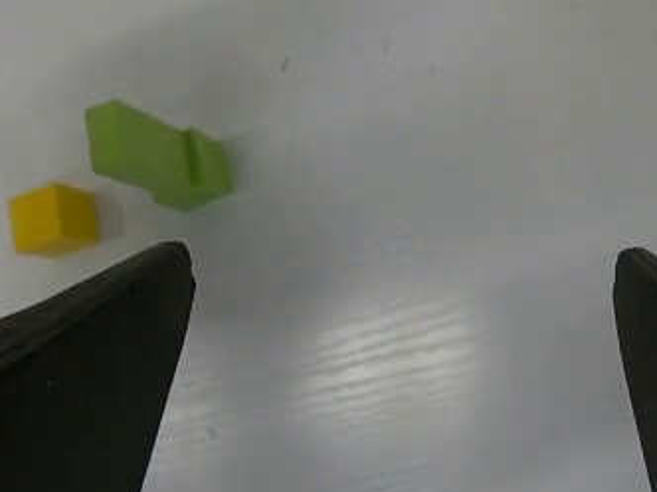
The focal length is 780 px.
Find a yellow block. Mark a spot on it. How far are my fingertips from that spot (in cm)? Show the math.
Where the fingertips would meet: at (398, 265), depth ~ 14.9 cm
Yellow block: at (52, 216), depth ~ 33.0 cm
Ahead = object depth - fingertip depth = 33.0 - 14.9 = 18.1 cm
Right of the fingertips ~ -15.5 cm
Down from the fingertips ~ 0.2 cm
Distance = sqrt(ahead**2 + right**2 + down**2) = sqrt(18.1**2 + (-15.5)**2 + 0.2**2) = 23.8 cm
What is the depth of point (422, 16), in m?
0.34
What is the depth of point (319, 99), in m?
0.34
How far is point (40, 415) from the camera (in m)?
0.09
